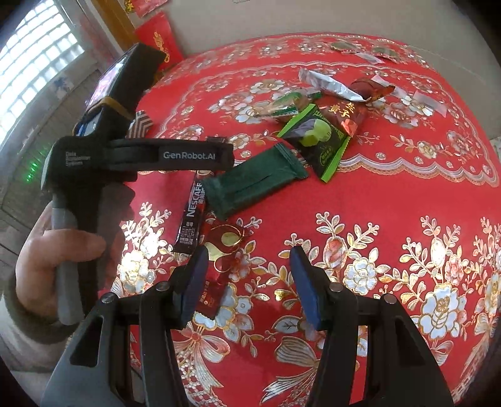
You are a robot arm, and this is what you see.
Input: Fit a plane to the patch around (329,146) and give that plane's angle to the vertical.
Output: 29°
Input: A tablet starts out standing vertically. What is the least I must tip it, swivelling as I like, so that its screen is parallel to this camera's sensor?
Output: 58°
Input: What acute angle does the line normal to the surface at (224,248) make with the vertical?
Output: 4°
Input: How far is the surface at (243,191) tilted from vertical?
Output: 86°
